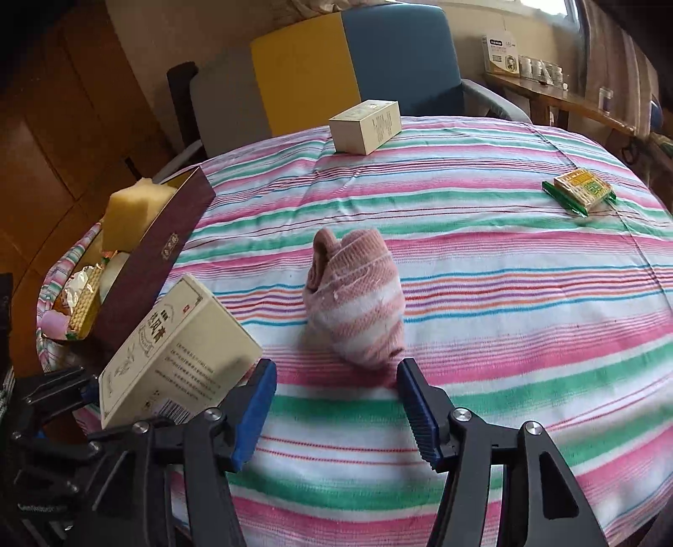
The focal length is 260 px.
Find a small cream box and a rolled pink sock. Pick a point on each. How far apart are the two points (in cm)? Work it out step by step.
Small cream box: at (366, 126), depth ≈ 26.0 cm
Rolled pink sock: at (357, 294), depth ≈ 11.5 cm
Difference across the image ≈ 20.3 cm
Depth difference = 26.0 − 11.5 = 14.5 cm
Distance = √(difference across the image² + depth difference²) = √(20.3² + 14.5²) = 24.9 cm
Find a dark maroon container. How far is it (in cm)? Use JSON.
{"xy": [155, 256], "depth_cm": 21.6}
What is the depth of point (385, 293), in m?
0.116
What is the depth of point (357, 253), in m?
0.121
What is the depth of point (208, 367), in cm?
11.9
